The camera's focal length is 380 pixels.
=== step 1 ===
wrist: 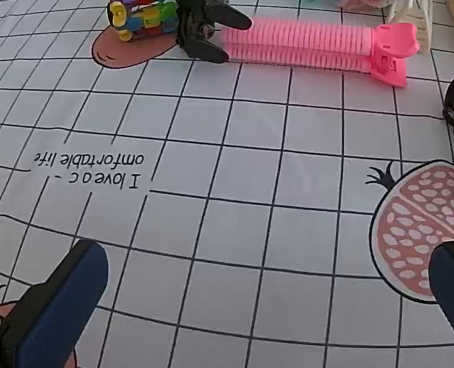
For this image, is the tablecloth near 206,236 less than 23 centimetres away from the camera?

Yes.

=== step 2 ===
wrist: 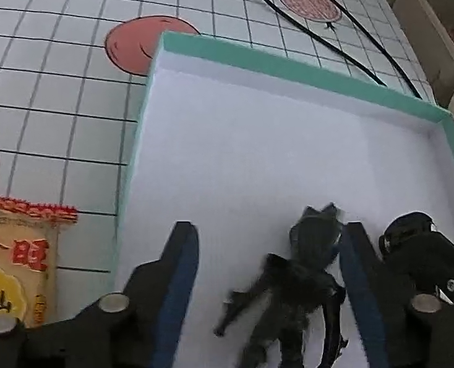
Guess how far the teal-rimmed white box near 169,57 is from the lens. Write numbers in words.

Twenty-two centimetres.

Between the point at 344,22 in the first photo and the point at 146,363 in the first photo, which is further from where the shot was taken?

The point at 344,22 in the first photo.

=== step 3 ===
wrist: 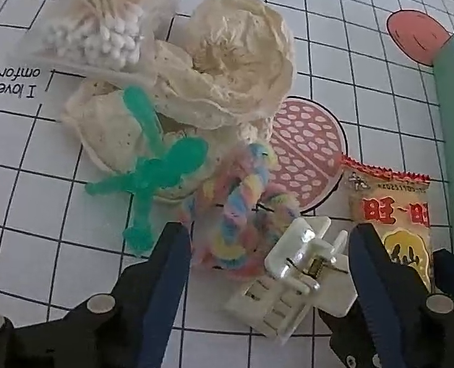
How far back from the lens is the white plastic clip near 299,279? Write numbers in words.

Thirteen centimetres.

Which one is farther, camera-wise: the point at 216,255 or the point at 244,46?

The point at 244,46.

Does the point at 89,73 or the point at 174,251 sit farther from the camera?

The point at 89,73.

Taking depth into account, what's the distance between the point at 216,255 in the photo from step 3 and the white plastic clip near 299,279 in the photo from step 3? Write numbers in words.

Three centimetres.

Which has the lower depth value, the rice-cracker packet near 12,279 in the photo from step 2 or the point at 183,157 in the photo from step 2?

The rice-cracker packet near 12,279 in the photo from step 2.

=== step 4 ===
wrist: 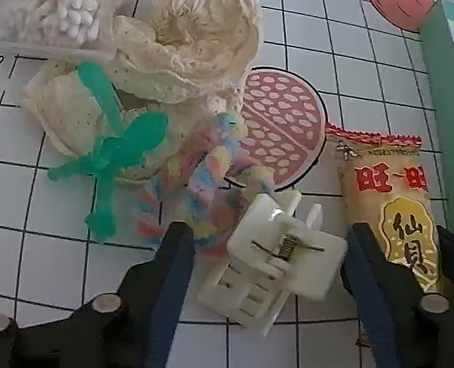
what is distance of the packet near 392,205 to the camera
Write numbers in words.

Fifteen centimetres.

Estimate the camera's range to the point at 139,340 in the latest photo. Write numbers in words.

Seven centimetres.

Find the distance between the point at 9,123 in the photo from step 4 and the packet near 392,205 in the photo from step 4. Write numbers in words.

Eighteen centimetres.

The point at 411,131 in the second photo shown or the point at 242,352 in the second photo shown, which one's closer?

The point at 242,352 in the second photo shown.

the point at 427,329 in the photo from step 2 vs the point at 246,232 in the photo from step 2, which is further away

The point at 246,232 in the photo from step 2.

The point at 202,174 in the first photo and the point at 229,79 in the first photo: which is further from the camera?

The point at 229,79 in the first photo.

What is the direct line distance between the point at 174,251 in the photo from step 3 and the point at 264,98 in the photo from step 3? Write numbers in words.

Eight centimetres.

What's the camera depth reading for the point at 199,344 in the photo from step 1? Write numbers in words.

Fourteen centimetres.

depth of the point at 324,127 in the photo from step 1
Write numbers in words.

Eighteen centimetres.

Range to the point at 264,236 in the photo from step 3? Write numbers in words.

Fifteen centimetres.

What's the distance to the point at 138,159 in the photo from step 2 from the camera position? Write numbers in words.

Twenty centimetres.

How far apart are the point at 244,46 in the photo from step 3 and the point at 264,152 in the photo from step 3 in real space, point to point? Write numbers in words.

Five centimetres.

